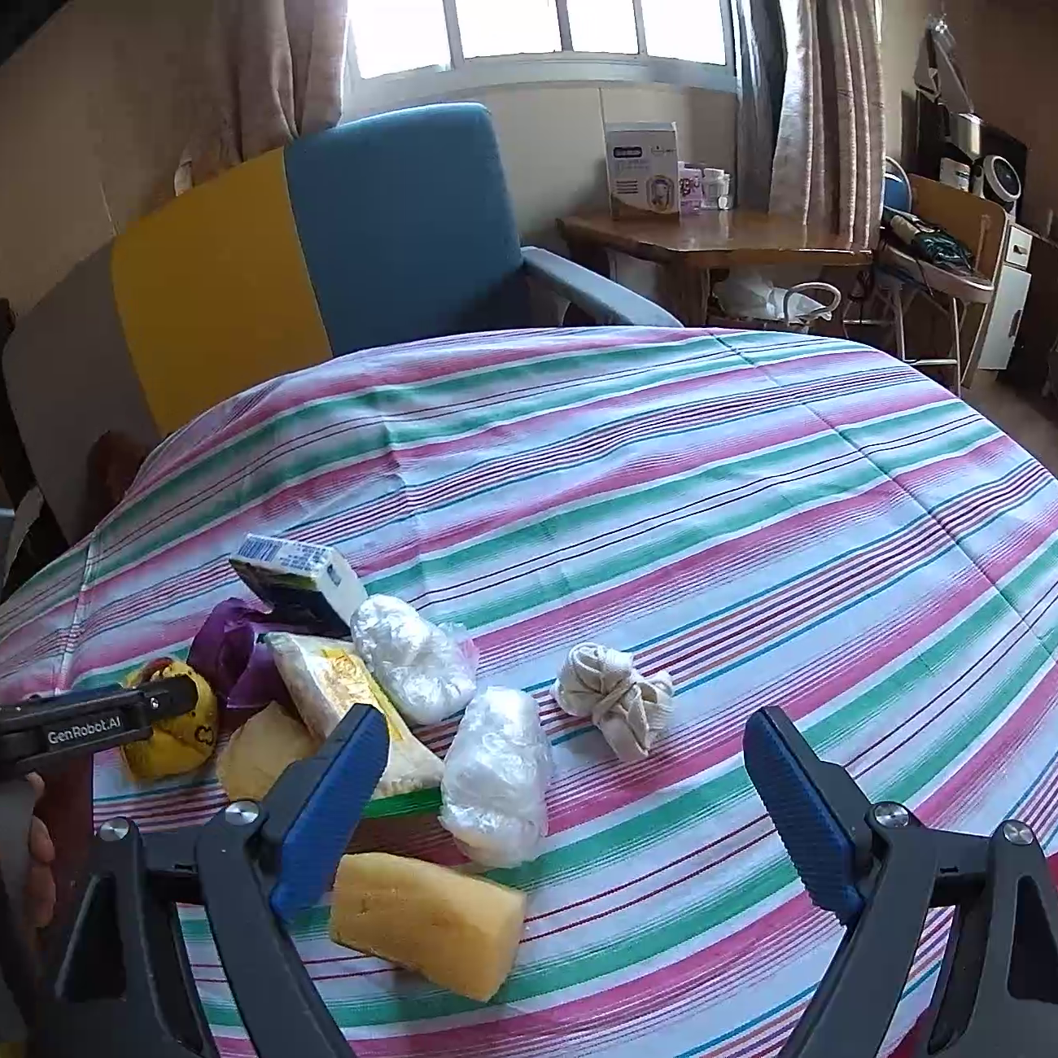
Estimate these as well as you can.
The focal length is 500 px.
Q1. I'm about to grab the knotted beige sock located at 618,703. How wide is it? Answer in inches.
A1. 1.3

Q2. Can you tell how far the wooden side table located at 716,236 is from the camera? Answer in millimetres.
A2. 758

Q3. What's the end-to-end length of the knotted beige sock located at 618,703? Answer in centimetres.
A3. 5.1

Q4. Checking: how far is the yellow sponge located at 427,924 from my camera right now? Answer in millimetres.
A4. 111

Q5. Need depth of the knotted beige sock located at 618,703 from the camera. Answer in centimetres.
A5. 20.3

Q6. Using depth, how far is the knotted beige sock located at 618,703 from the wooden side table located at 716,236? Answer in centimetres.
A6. 91.7

